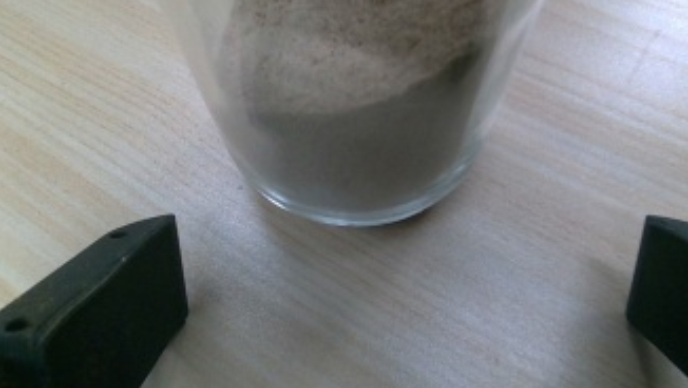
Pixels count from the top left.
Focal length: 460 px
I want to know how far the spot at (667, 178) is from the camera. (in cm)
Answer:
9.0 cm
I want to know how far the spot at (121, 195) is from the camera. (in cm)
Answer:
9.6 cm
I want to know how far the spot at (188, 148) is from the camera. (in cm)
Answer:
10.1 cm
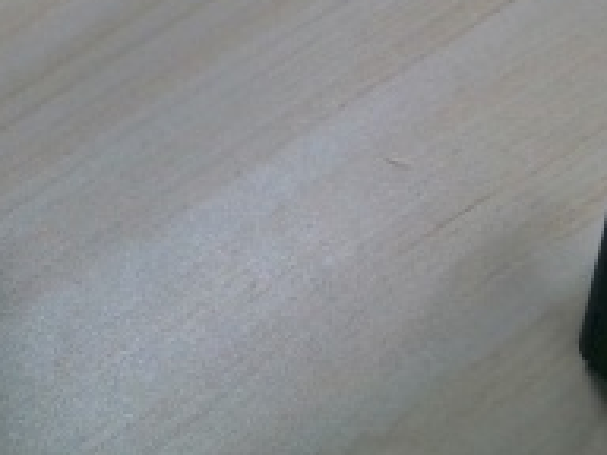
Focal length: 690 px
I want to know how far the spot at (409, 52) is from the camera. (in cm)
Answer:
14.3 cm
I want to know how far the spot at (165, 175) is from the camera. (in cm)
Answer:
12.3 cm
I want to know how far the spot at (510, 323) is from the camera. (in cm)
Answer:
12.4 cm
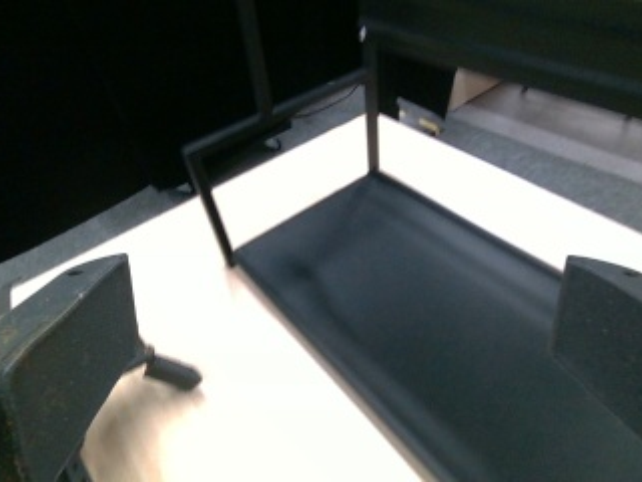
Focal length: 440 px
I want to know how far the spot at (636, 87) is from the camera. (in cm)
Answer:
23.1 cm
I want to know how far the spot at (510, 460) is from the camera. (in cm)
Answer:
25.0 cm
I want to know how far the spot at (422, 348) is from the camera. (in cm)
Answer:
30.8 cm
